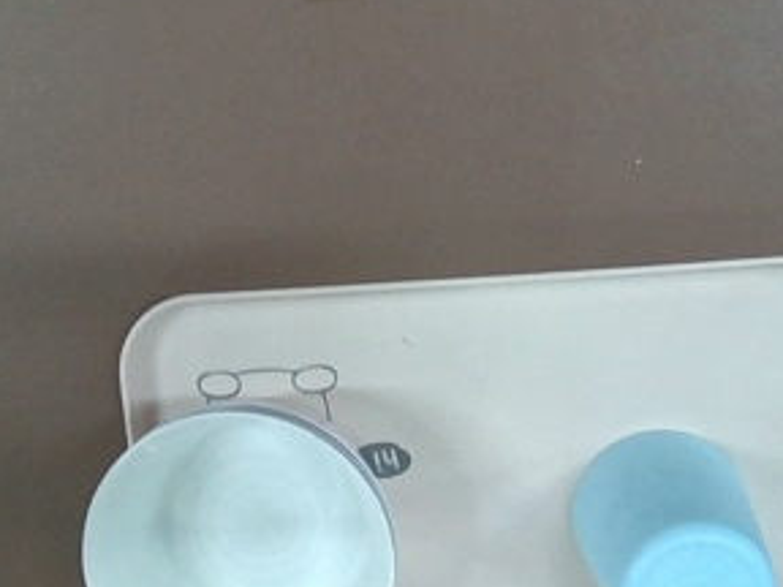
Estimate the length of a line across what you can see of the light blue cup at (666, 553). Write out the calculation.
Real span: about 6.3 cm
Endpoints: (596, 578), (757, 522)
Span in pixels = sqrt((757 - 596)^2 + (578 - 522)^2) = 170 px
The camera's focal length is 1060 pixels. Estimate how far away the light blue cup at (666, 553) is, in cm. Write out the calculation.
Depth = focal length * real span / span in pixels = 1060 * 6.3 / 170 = 39.3 cm
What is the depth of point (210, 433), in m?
0.431
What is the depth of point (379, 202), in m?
0.433
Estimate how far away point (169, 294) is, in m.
0.442
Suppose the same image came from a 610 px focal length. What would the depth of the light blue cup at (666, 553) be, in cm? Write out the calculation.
Depth = focal length * real span / span in pixels = 610 * 6.3 / 170 = 22.6 cm
